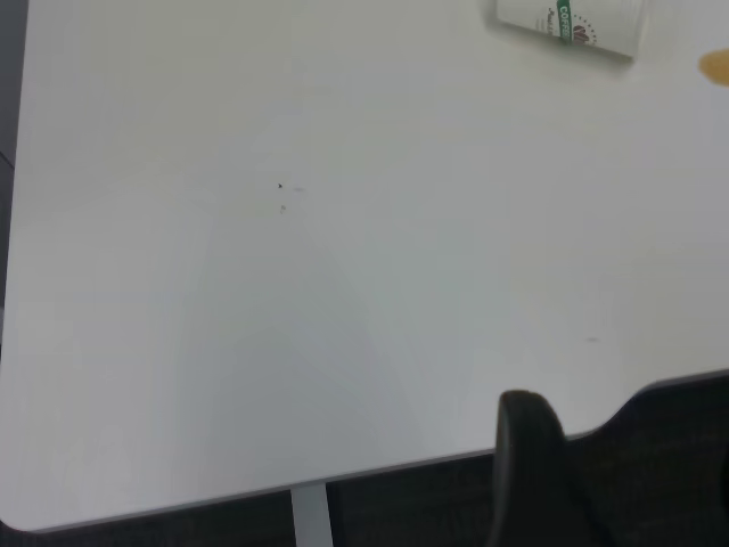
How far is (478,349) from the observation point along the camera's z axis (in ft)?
1.632

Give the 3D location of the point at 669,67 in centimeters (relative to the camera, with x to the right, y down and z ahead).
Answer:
(25.0, -18.1, 59.3)

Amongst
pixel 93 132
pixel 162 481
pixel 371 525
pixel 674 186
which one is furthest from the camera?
pixel 371 525

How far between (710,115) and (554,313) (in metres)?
0.222

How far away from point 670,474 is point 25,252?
119.0 centimetres

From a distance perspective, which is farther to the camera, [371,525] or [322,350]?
[371,525]

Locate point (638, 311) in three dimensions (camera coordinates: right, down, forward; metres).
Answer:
(0.191, 0.021, 0.503)

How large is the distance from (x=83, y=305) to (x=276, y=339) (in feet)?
0.493

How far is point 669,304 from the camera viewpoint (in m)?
0.504

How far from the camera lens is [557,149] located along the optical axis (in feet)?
1.855

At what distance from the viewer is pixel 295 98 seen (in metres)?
0.603

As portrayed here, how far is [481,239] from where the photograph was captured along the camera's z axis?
53.5 cm

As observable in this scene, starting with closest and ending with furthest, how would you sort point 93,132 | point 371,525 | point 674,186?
point 674,186 < point 93,132 < point 371,525

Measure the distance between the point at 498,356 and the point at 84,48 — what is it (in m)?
0.463

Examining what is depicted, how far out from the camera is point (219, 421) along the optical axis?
48.6 centimetres

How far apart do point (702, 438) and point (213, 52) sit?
1.166 metres

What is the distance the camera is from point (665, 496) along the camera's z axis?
4.278ft

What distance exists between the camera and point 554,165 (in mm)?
559

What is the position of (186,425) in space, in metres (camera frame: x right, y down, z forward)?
(-0.129, 0.100, 0.485)

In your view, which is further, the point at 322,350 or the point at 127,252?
the point at 127,252

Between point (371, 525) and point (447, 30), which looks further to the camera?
point (371, 525)

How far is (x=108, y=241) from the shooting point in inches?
21.76

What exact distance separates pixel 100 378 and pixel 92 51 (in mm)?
315
